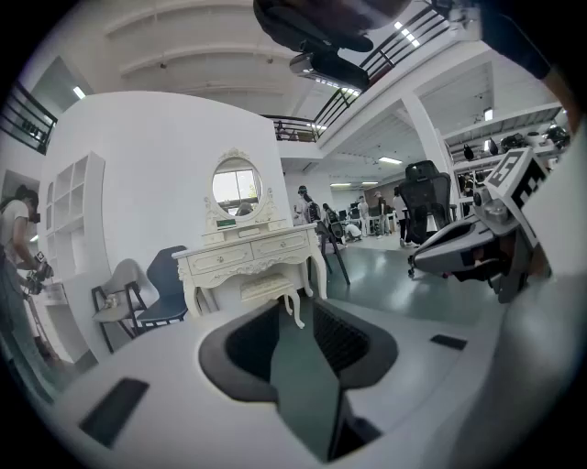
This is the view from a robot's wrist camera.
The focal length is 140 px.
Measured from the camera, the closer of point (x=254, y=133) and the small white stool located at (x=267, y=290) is the small white stool located at (x=267, y=290).
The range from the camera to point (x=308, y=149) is 2.50 m.
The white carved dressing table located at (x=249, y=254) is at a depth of 0.71 m.
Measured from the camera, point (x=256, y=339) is 0.07 m away.
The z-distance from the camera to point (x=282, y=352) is 0.63 m.
